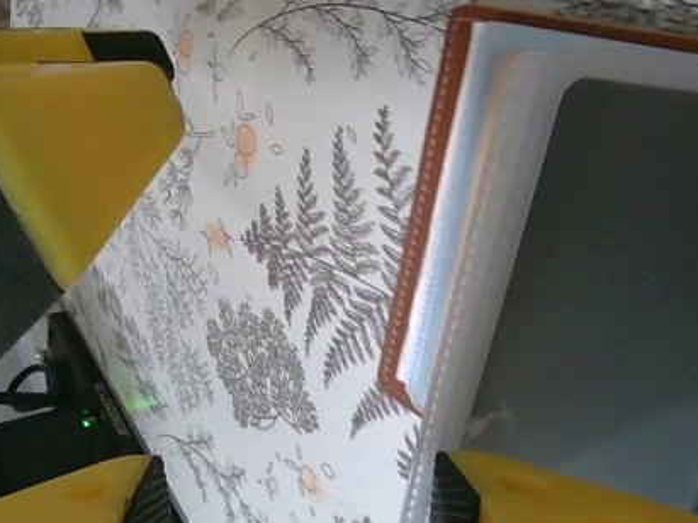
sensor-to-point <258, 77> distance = 224 mm
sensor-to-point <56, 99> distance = 96 mm
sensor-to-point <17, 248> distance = 96 mm
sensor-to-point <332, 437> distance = 221 mm
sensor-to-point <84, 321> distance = 411 mm
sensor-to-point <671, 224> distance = 105 mm
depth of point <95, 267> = 377 mm
